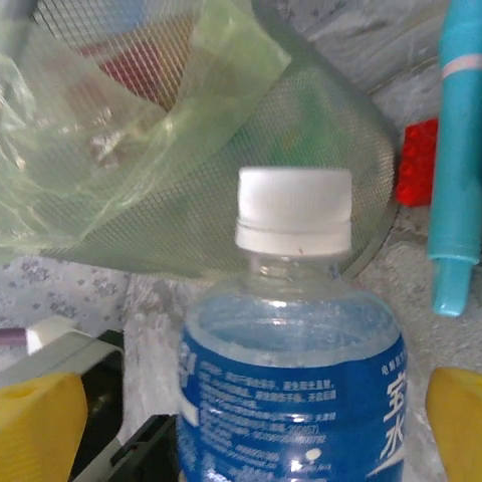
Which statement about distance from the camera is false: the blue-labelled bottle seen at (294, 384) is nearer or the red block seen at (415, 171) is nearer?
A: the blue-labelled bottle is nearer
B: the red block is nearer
B
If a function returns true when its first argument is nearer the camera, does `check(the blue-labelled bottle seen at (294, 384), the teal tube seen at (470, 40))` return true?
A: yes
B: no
A
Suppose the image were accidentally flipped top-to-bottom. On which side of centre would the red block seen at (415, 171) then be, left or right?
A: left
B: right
B
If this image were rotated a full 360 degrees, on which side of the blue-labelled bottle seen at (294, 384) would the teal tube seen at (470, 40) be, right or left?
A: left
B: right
B
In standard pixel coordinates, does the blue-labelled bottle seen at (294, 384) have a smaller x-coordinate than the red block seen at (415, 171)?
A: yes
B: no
A
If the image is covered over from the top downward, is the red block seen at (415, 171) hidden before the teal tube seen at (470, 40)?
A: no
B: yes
A
